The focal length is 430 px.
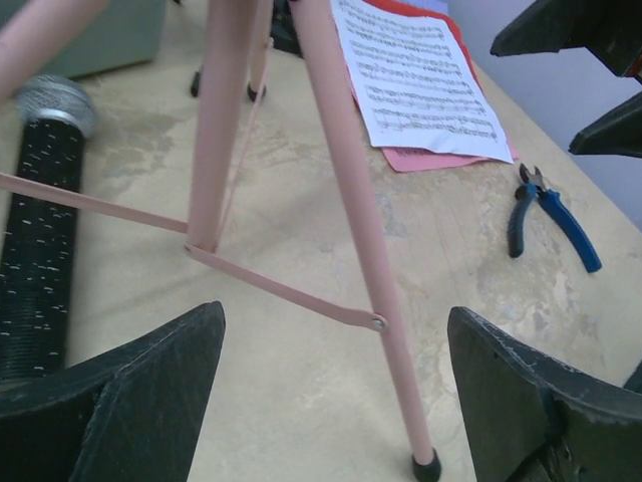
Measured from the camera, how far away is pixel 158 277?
32.5 centimetres

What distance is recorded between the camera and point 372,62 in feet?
1.84

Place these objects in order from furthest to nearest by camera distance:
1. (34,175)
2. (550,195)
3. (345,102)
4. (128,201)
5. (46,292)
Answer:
1. (550,195)
2. (128,201)
3. (34,175)
4. (46,292)
5. (345,102)

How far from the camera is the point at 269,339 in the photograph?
0.32 m

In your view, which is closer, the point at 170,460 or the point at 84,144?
the point at 170,460

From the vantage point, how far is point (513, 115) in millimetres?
611

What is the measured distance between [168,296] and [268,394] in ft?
0.33

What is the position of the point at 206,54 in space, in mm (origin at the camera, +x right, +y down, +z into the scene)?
(-50, -82, 194)

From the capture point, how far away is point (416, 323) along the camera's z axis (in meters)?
0.37

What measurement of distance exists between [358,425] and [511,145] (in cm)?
43.3

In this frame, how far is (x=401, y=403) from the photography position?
0.25 m

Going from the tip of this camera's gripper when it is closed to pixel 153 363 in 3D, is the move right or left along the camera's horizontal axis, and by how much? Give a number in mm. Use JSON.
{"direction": "left", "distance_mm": 42}

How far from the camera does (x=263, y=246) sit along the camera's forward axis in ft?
1.20

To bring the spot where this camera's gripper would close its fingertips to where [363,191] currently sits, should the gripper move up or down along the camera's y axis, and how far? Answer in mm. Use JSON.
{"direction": "up", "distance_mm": 46}

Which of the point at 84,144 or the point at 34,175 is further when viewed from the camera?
the point at 84,144

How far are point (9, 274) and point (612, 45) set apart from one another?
1.310 feet

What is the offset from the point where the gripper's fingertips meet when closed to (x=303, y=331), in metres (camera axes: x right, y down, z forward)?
(-0.018, 0.044, 0.185)

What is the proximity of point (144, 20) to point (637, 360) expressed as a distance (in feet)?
1.90

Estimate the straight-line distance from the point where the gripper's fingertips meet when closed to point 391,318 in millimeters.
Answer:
71

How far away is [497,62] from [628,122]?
0.55 metres

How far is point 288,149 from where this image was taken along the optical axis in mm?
436

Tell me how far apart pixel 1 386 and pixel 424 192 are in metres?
0.38

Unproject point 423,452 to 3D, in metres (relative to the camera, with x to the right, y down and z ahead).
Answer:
(0.067, 0.137, 0.274)

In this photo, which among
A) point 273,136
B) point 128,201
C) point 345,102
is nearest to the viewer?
point 345,102

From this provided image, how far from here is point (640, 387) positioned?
1.318ft

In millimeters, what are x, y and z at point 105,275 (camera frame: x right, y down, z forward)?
(-150, 24, 314)

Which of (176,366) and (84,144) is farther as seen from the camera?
(84,144)
